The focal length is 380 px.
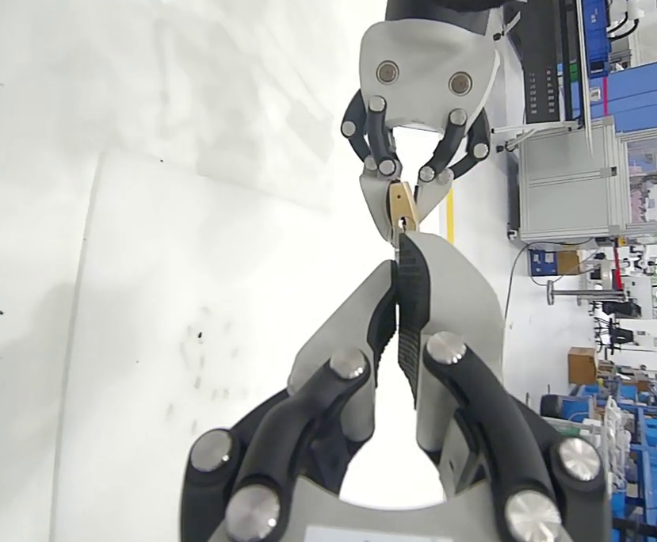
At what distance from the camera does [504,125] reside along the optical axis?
318.8 centimetres

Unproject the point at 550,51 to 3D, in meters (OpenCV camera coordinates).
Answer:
(1.717, -1.697, 2.655)

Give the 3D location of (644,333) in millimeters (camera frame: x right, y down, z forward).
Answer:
(4744, 967, 5044)

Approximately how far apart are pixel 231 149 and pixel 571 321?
5819 mm

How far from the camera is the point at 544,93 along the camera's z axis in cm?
267.7

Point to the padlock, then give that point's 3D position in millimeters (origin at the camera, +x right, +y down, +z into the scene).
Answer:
(401, 201), at (40, -36, 199)

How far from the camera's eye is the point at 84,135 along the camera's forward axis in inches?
9.26

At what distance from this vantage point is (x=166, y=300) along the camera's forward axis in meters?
0.266

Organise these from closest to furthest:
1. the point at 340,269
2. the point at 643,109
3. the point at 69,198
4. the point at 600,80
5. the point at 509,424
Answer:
the point at 509,424
the point at 69,198
the point at 340,269
the point at 600,80
the point at 643,109

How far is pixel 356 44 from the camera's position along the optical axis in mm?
422

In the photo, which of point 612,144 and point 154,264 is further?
point 612,144

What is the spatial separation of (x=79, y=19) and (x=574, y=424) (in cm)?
375.2

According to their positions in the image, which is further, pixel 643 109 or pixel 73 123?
pixel 643 109

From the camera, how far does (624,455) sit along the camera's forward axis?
7.652ft

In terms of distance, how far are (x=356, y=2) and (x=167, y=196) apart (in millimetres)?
331

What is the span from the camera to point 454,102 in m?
0.187

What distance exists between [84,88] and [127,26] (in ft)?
0.181

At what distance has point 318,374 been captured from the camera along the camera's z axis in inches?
3.39
